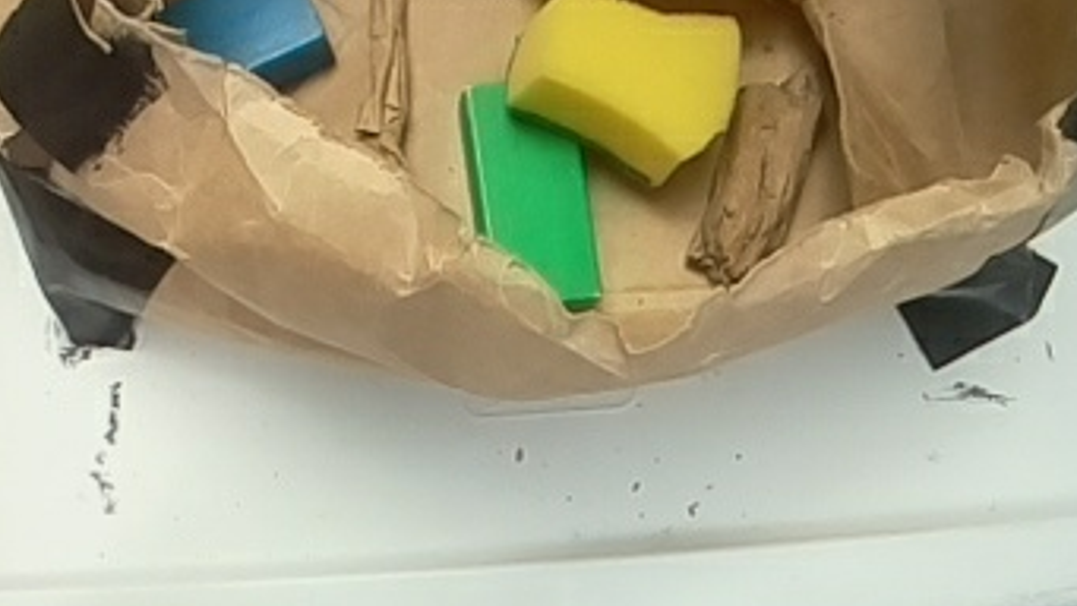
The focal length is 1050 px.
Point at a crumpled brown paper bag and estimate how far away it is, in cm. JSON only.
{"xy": [279, 235], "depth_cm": 16.8}
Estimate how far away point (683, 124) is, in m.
0.25
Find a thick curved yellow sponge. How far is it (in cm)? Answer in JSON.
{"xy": [626, 71], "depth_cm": 25.1}
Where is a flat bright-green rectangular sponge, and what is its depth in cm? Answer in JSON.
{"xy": [532, 190], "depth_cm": 26.8}
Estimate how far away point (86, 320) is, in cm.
27.8
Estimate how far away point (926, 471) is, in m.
0.28
